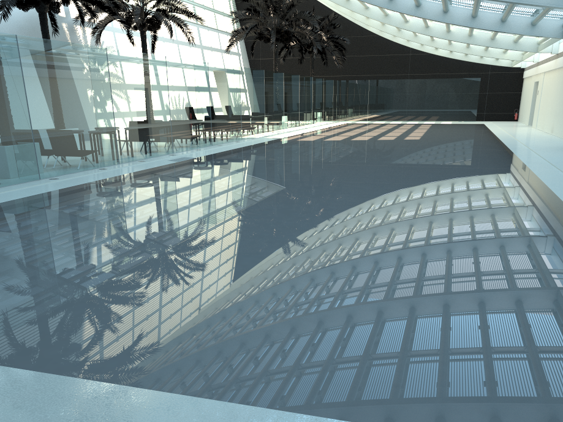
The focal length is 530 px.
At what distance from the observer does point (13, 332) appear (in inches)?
146

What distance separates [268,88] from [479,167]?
44.2 ft

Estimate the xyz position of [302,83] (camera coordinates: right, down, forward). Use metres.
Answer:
(1.11, -6.62, 29.82)

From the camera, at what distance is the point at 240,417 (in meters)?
2.61

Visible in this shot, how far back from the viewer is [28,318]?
3.96 meters

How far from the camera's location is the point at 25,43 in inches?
425

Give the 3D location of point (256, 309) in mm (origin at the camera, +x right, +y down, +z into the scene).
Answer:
(-196, 764, 4105)

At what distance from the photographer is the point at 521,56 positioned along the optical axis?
98.5ft

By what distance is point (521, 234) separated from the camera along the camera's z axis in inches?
253

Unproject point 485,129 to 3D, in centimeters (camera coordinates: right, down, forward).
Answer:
(1044, -408, 2840)

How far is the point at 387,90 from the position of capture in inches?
1475

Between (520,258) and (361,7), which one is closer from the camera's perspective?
(520,258)

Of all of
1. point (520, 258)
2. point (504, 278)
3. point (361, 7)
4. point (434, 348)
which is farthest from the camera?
point (361, 7)

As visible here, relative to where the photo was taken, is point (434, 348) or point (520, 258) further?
point (520, 258)

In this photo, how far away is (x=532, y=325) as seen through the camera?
148 inches

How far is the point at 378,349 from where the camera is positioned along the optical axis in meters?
3.39

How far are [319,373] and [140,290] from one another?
2095 mm

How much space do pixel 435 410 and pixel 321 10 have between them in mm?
39283

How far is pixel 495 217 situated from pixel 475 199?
1.39 metres

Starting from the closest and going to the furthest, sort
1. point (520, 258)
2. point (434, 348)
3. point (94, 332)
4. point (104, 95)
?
point (434, 348) < point (94, 332) < point (520, 258) < point (104, 95)

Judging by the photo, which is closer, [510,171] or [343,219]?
[343,219]

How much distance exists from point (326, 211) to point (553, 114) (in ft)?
64.3

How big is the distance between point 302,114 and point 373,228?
24083mm
